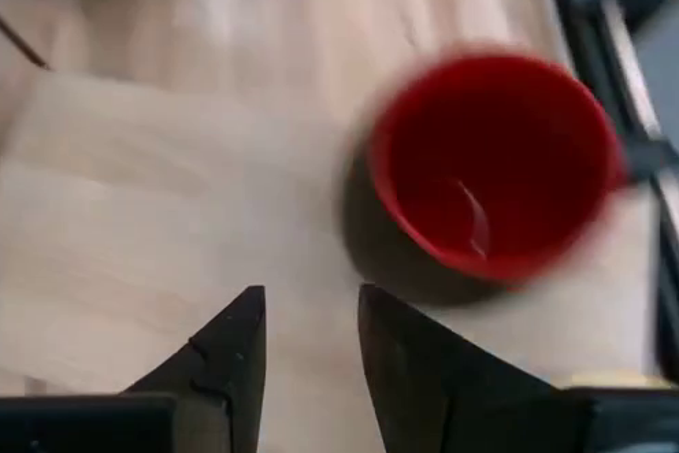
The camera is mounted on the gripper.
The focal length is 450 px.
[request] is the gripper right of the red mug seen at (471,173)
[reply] No
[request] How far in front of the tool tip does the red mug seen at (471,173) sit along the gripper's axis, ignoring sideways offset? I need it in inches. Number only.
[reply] 6.0
